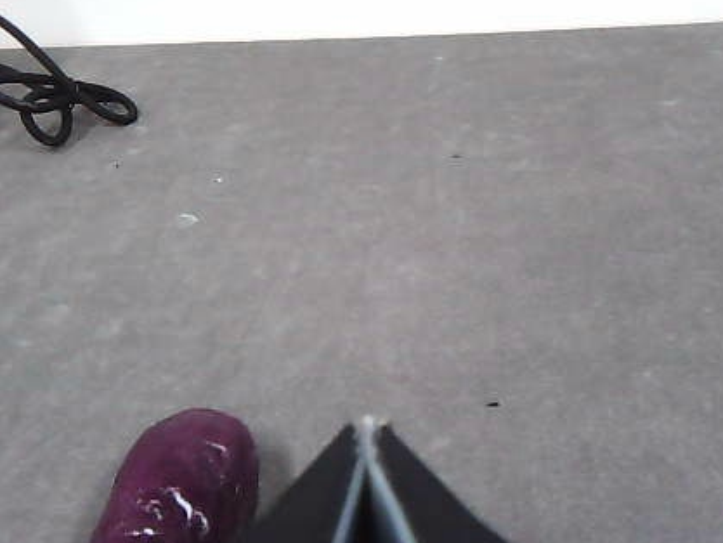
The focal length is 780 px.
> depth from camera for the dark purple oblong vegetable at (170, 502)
8.7 inches
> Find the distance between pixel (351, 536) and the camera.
4.1 inches
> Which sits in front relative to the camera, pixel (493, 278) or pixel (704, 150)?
pixel (493, 278)
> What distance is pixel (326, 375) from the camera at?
13.0 inches
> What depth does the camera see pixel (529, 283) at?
15.1 inches
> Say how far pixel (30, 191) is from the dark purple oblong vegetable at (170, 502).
13.1 inches
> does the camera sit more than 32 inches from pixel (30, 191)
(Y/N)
N
